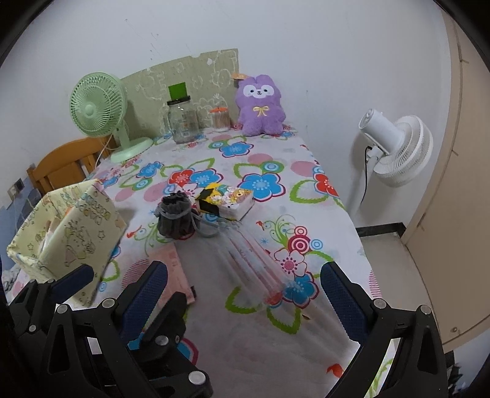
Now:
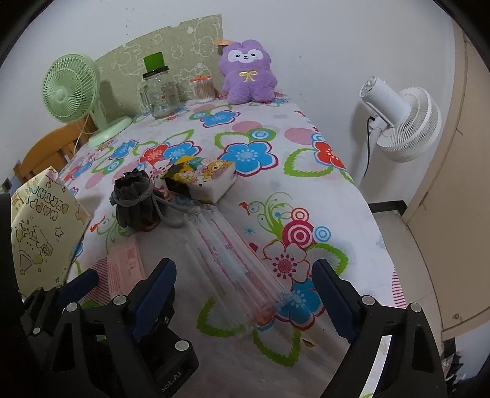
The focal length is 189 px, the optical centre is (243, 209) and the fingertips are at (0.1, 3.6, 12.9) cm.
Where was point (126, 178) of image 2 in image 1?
[172, 197]
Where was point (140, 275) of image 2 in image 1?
[181, 271]
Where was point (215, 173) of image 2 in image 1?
[239, 198]
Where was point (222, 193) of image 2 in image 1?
[244, 214]
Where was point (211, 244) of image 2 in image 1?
[239, 248]
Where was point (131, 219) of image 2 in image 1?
[172, 229]
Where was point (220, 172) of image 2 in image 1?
[242, 198]
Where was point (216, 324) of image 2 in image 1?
[241, 305]
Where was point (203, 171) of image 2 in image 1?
[229, 196]
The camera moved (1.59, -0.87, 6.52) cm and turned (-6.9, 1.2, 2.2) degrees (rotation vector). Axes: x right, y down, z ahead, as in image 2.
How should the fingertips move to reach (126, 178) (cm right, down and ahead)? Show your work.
Match in image 1: (172, 197)
Lens distortion: too large to triangulate
Estimated depth ~ 14.8 cm
Right of the camera ~ -10.7 cm
Down from the camera ~ -2.9 cm
Offset = (right, down, depth) - fingertips = (-10.7, -2.9, 14.8) - (0.1, 3.6, 12.9) = (-10.8, -6.5, 1.9) cm
Would the fingertips close on that exact spot? no
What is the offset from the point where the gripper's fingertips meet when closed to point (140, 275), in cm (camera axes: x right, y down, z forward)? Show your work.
Match in image 1: (181, 271)
Lens distortion: too large to triangulate
Estimated depth ~ 13.6 cm
Right of the camera ~ -8.7 cm
Down from the camera ~ 5.5 cm
Offset = (right, down, depth) - fingertips = (-8.7, 5.5, 13.6) - (0.1, 3.6, 12.9) = (-8.8, 1.9, 0.7) cm
Would the fingertips close on that exact spot? no
